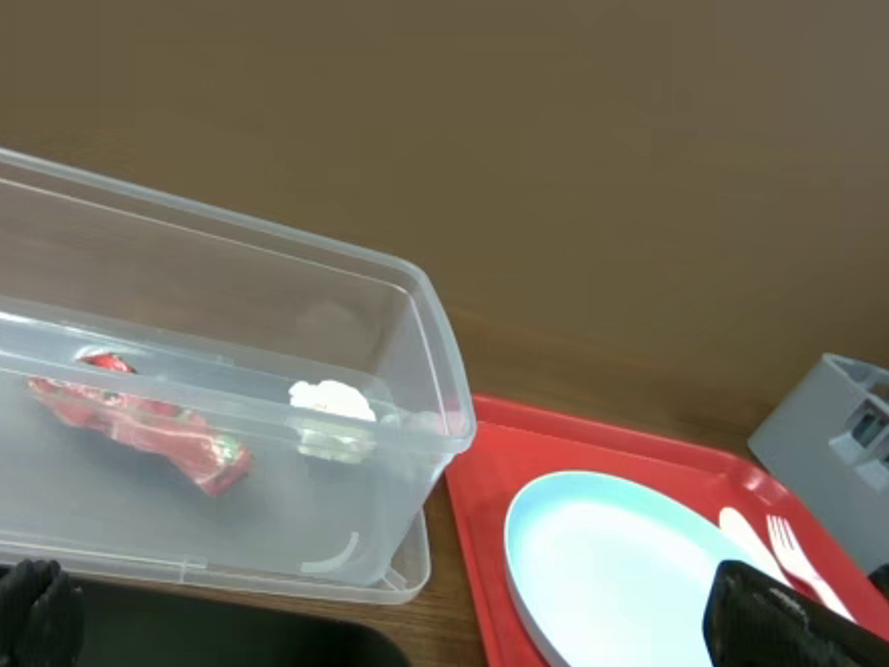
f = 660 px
How far does the camera sit from the pale blue plate at <615, 555>?
A: 233 mm
B: 389 mm
B: 389 mm
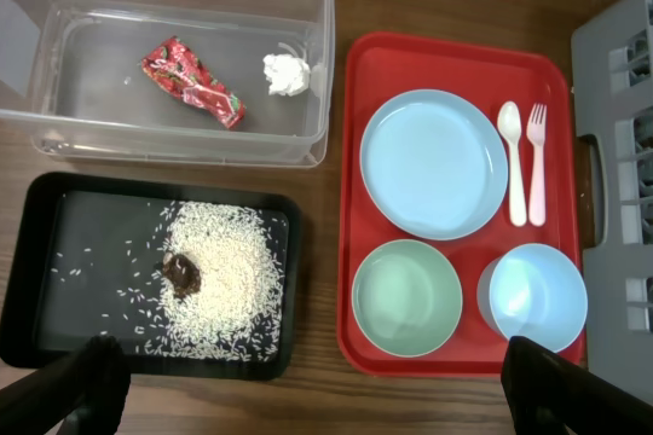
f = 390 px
How far does the camera sit from the pale blue plate at <434, 174>?
A: 477 mm
B: 313 mm
A: 477 mm
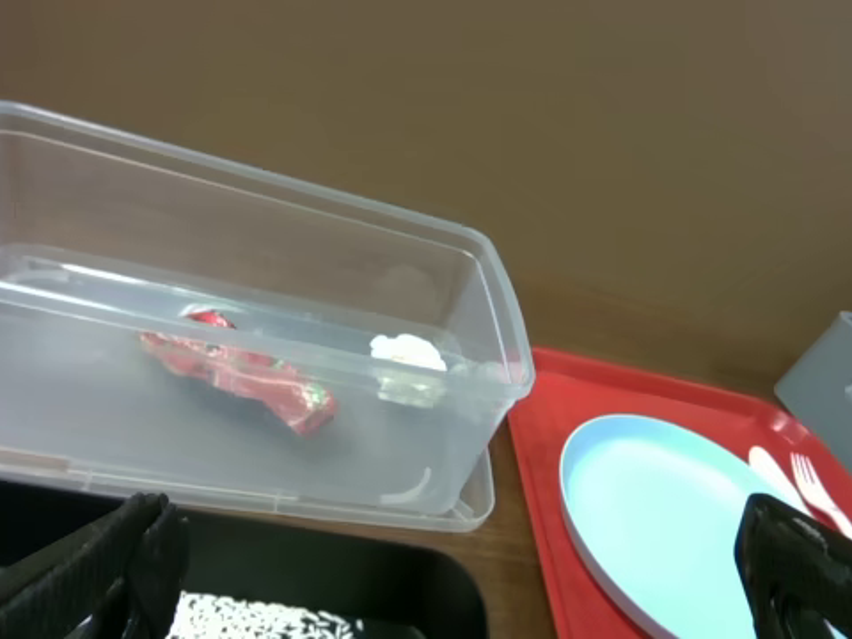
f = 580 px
How far does the camera sit from the white fork at <810, 487>?
A: 442 mm
B: 238 mm
A: 442 mm
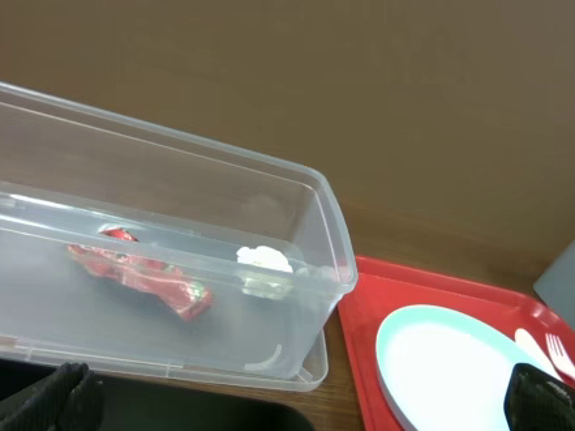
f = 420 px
How far does the camera sit from the white fork at <560, 358>?
A: 442 mm
B: 769 mm
A: 442 mm
